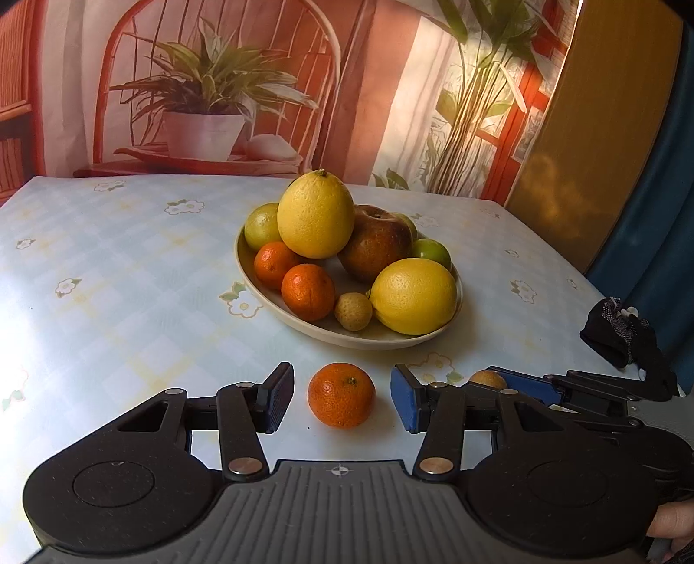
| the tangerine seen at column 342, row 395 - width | 3.7 cm |
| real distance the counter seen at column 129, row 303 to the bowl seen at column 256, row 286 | 10.1 cm |
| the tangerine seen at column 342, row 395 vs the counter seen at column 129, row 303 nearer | the tangerine |
